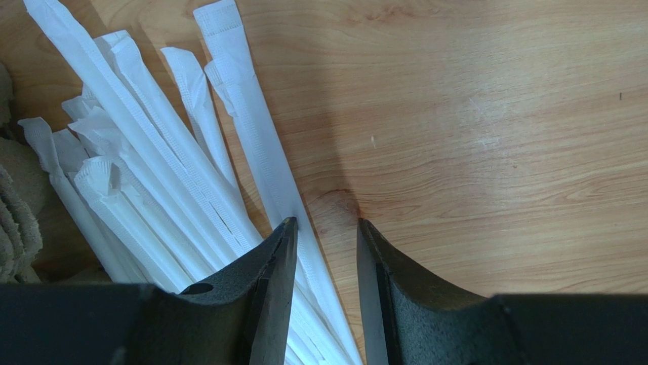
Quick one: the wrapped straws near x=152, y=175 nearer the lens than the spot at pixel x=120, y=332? No.
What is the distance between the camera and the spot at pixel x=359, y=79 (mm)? Estimated at 126 mm.
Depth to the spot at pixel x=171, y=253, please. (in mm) 156 mm or so.
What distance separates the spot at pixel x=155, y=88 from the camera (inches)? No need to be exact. The spot at pixel x=155, y=88 sits about 5 in away.
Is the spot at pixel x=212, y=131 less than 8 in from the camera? Yes.
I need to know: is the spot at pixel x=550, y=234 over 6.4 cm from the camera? Yes.
